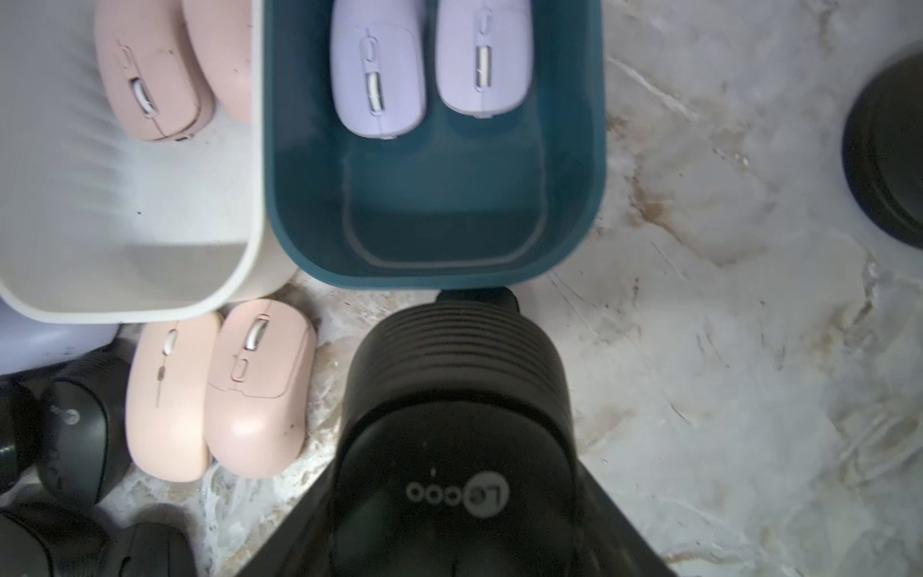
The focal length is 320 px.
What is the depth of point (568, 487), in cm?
6.8
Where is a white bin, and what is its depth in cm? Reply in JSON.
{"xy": [136, 233], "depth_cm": 23.5}
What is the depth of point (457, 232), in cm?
21.2
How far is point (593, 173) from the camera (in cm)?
14.6
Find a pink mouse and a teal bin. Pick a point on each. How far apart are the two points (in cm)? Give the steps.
Pink mouse: pixel (267, 337), depth ≈ 19.7 cm
Teal bin: pixel (463, 205), depth ≈ 21.3 cm
Gap across the image ≈ 14.3 cm
Depth gap = 21.3 - 19.7 = 1.6 cm
Distance = sqrt(gap across the image^2 + depth gap^2) = sqrt(14.3^2 + 1.6^2) = 14.4 cm
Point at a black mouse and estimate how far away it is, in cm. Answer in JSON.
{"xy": [84, 459], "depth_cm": 20.6}
